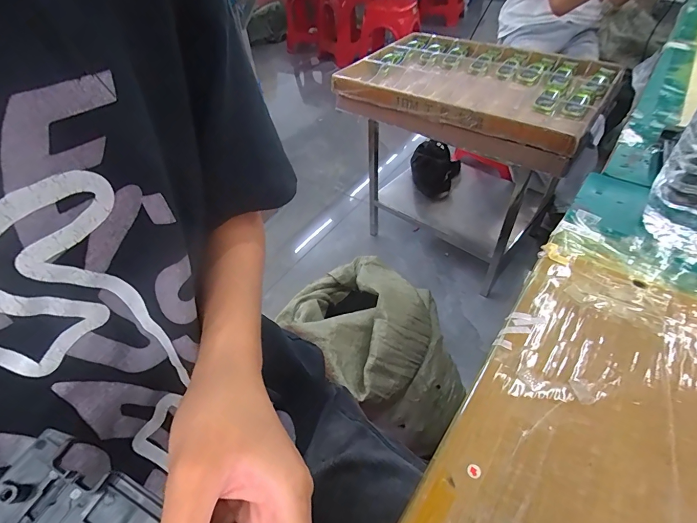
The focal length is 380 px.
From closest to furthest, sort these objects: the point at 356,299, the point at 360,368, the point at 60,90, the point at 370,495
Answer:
the point at 60,90
the point at 370,495
the point at 360,368
the point at 356,299

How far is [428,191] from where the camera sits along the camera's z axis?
1.328 m

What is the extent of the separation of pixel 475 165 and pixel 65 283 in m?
1.490

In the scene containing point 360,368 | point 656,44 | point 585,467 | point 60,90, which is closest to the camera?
point 60,90

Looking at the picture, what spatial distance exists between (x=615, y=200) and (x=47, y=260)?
1.256 feet

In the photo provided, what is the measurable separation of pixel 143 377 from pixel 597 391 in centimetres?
27.0

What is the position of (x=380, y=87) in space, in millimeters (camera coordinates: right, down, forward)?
(79, -430, 933)

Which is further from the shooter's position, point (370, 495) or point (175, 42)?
point (370, 495)

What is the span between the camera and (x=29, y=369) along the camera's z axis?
0.616ft

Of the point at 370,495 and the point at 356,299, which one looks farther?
the point at 356,299

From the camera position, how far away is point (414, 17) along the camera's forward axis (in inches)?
74.90

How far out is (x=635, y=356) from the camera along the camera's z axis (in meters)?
0.209

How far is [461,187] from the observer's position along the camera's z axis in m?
1.398

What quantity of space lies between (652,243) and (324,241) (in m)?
1.255

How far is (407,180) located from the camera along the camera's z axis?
5.081ft

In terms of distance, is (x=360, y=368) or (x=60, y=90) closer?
(x=60, y=90)

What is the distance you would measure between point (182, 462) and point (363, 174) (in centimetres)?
165.6

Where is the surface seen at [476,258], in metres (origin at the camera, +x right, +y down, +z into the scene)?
(0.404, -0.009, 1.188)

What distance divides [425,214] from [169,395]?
1223mm

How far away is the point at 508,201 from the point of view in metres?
1.365

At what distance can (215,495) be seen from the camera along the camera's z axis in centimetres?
15.0

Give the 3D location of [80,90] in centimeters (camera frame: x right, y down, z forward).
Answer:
(-11.1, -7.1, 15.6)

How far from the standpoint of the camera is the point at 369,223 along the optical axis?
1494 mm
